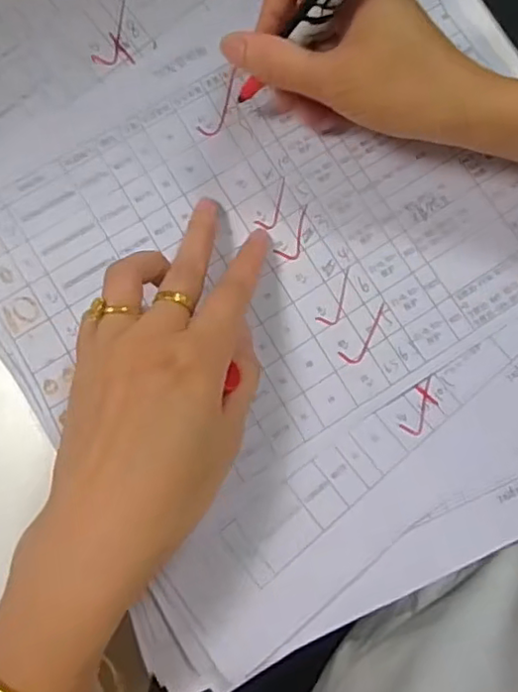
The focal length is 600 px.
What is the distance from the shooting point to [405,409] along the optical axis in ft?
0.958

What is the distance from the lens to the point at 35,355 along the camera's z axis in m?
0.318

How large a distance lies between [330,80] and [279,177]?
69 millimetres

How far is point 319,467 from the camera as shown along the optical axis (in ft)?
0.972

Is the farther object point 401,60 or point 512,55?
point 512,55

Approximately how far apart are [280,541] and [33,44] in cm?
26.4

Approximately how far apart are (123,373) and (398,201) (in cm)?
15.6

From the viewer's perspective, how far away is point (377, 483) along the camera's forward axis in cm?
29.2

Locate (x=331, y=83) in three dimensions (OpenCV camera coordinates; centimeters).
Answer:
(3.2, -11.5, 24.5)

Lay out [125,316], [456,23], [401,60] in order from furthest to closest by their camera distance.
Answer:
1. [456,23]
2. [125,316]
3. [401,60]

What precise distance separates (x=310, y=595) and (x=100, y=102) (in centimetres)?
25.5

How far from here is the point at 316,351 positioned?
0.980 ft

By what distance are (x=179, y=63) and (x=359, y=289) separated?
0.148 metres

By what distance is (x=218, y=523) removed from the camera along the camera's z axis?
302 mm

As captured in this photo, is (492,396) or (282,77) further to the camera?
(492,396)

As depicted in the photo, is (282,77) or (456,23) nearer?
(282,77)

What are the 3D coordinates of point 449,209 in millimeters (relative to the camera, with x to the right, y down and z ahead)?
(97, -70, 291)

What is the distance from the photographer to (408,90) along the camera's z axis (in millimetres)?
239

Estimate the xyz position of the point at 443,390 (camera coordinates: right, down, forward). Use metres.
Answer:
(0.089, 0.019, 0.289)

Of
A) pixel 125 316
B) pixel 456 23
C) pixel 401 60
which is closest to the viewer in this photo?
pixel 401 60

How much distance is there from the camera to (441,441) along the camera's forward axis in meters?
0.290

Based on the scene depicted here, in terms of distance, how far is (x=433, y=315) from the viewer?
0.290 metres

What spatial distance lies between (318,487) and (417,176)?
160mm
